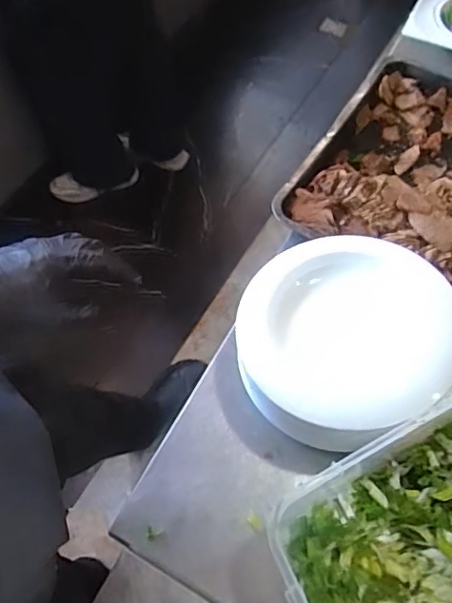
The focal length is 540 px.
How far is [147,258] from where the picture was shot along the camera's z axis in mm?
1727

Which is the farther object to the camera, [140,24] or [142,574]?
[140,24]

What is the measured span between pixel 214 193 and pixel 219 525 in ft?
4.757

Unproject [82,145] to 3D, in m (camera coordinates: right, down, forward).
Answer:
(-0.491, -0.534, 1.855)

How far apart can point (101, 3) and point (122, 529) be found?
1.360 metres

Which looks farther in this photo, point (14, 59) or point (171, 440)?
point (14, 59)

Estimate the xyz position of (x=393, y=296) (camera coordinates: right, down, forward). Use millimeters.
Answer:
(193, -6, 612)

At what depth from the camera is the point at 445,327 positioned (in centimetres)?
58.5

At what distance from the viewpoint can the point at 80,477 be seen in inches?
51.96

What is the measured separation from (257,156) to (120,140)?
496 millimetres

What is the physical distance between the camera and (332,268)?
635 mm

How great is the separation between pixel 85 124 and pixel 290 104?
82.3 centimetres

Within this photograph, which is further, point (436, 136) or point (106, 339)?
point (106, 339)

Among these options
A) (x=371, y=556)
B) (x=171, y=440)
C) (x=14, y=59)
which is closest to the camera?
(x=371, y=556)

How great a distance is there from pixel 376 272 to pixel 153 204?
49.37 inches

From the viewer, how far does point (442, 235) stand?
693 millimetres

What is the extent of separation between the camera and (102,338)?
1.616 meters

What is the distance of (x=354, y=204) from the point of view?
0.730 metres

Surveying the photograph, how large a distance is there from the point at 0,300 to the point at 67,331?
0.671ft

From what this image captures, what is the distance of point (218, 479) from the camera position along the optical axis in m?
0.629

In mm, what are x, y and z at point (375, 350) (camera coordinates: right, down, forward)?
(171, 56, 607)

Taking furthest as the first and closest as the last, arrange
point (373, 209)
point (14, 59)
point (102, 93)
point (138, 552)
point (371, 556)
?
point (102, 93) > point (14, 59) > point (373, 209) > point (138, 552) > point (371, 556)

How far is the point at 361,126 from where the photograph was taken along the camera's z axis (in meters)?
0.888
